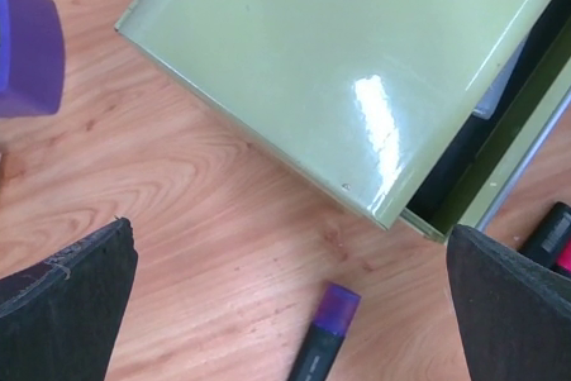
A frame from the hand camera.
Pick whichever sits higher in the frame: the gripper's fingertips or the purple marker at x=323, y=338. the gripper's fingertips
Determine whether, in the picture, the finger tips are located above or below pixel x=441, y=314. above
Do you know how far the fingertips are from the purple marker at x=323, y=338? 27.3 cm
